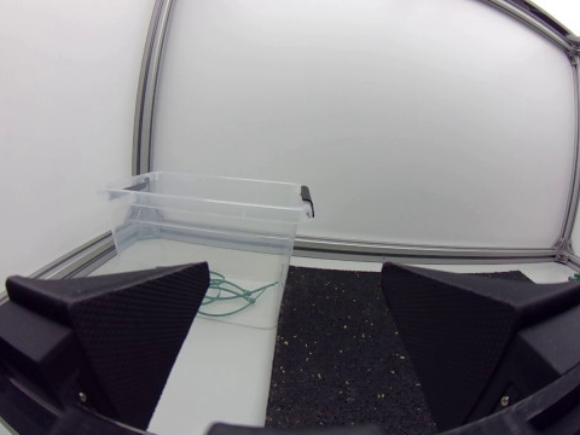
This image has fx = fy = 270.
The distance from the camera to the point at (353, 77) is 55.0 cm.
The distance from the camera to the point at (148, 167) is 59.1 cm.
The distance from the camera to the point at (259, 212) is 28.5 cm.
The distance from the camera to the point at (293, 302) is 40.2 cm.
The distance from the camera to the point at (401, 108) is 56.2 cm.
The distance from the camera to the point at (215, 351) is 29.5 cm.
